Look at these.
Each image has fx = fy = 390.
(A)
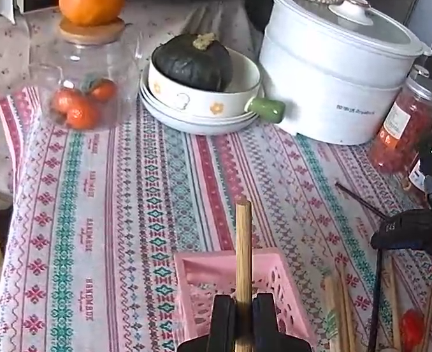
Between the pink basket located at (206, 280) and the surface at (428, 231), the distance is 0.19 m.
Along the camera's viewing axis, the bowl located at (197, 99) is 0.47 m out.
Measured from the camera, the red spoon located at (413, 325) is 0.34 m away.
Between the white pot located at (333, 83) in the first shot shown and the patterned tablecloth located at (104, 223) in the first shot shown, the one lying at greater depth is the white pot.
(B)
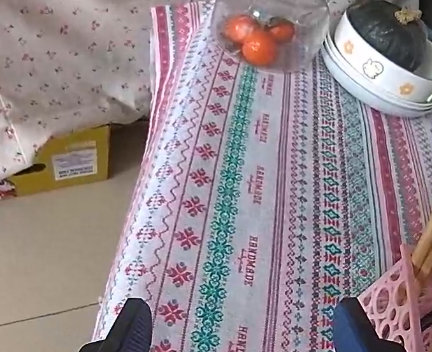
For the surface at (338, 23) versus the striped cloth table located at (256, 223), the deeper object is the surface at (338, 23).
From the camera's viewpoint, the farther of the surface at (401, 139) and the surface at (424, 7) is the surface at (424, 7).
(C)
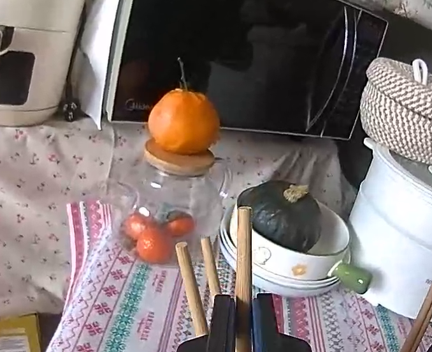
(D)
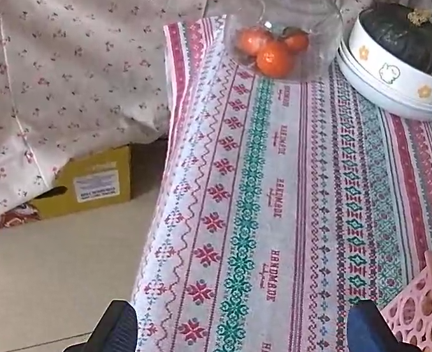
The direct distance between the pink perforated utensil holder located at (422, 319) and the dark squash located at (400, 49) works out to 0.32 m.
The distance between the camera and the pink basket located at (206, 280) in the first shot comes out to 0.27 m.
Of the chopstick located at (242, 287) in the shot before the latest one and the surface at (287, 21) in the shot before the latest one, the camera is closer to the chopstick located at (242, 287) in the shot before the latest one.
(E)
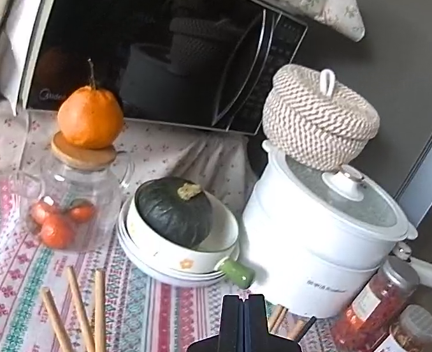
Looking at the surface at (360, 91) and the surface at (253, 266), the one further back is the surface at (360, 91).
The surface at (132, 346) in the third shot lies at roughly 0.34 m from the camera.
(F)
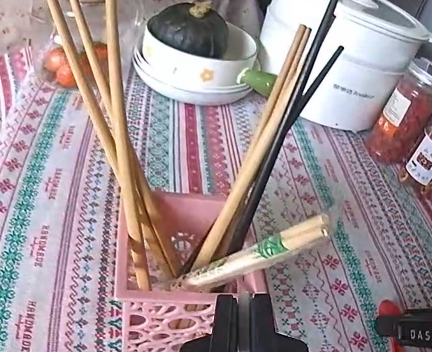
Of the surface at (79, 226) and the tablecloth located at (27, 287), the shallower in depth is the tablecloth located at (27, 287).
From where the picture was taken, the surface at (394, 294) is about 0.35 m away.
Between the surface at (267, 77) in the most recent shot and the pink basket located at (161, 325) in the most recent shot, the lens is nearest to the pink basket located at (161, 325) in the most recent shot.
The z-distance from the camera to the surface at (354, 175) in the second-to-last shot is 0.54 m.
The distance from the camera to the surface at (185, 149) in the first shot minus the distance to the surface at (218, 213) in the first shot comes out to 0.07 m.
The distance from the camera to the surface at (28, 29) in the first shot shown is 0.52 m.
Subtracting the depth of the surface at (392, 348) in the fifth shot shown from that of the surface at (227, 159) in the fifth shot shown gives 0.41 m.
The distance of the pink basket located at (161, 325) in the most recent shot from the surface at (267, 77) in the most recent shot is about 0.35 m.
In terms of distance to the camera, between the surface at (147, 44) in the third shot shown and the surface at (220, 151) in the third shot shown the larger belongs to the surface at (220, 151) in the third shot shown.
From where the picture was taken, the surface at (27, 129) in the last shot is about 0.40 m away.
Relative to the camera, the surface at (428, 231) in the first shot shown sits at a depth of 0.30 m.
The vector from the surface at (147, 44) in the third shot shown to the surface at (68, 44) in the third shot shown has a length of 0.14 m.
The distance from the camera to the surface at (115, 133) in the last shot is 0.19 m.
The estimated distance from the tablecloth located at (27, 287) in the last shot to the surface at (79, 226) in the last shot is 0.07 m.
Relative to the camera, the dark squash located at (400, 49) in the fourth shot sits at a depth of 0.39 m.
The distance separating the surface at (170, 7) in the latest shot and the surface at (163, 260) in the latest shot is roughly 0.36 m.
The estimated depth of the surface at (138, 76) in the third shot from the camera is 0.50 m.
